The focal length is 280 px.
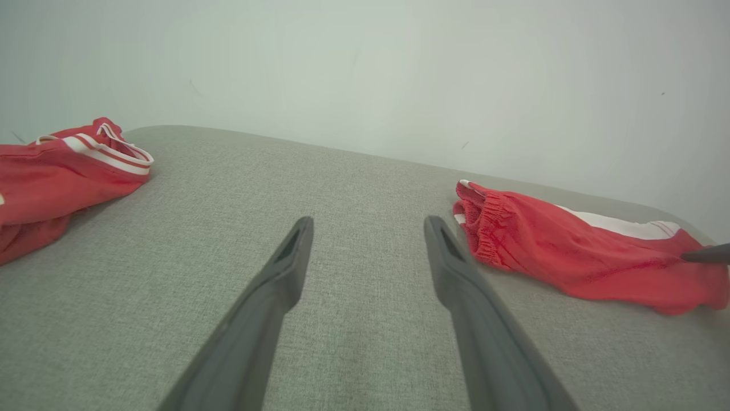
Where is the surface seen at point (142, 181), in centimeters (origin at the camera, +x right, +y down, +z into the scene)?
(-24.0, -3.7, 28.8)

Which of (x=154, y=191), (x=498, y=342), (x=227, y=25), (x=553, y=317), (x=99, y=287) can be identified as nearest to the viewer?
(x=498, y=342)

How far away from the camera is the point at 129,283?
0.648 feet

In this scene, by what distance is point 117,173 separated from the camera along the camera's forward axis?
0.861 feet

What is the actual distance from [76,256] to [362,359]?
241 millimetres

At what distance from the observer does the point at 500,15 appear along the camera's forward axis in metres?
0.487

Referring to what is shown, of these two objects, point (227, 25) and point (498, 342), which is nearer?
point (498, 342)

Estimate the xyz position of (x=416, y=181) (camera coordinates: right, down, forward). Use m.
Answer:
(0.074, -0.049, 0.396)

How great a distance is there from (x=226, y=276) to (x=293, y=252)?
159 millimetres

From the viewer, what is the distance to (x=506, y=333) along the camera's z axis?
63mm

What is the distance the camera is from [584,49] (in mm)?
512

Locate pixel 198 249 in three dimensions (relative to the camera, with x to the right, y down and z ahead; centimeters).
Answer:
(-14.2, 2.9, 23.1)

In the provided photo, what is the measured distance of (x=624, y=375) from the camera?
206mm

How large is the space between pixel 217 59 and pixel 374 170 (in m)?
0.414

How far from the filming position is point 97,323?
0.174 m

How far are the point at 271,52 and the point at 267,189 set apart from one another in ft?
1.200

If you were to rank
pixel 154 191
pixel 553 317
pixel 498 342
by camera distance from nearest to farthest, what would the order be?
pixel 498 342 < pixel 553 317 < pixel 154 191

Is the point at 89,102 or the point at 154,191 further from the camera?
the point at 89,102

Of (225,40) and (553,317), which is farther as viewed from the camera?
(225,40)

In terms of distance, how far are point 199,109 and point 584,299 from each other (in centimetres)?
72.8

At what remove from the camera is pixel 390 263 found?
25.3cm

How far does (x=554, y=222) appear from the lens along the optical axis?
0.259 meters

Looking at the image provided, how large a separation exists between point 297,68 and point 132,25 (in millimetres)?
325
